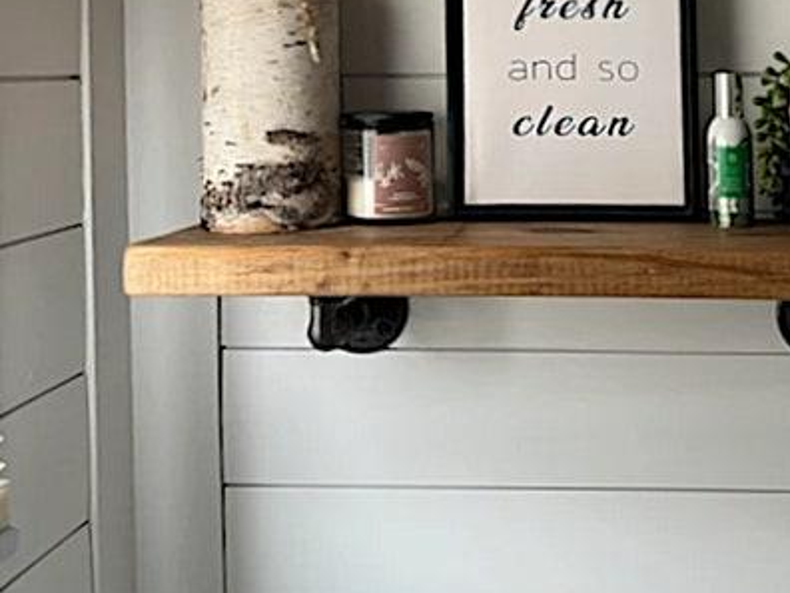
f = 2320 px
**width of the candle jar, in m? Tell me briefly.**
Somewhere near 0.07 m.

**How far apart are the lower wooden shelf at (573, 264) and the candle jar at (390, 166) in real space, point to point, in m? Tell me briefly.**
Approximately 0.20 m.

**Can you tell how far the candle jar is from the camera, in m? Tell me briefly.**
Roughly 1.88 m from the viewpoint.

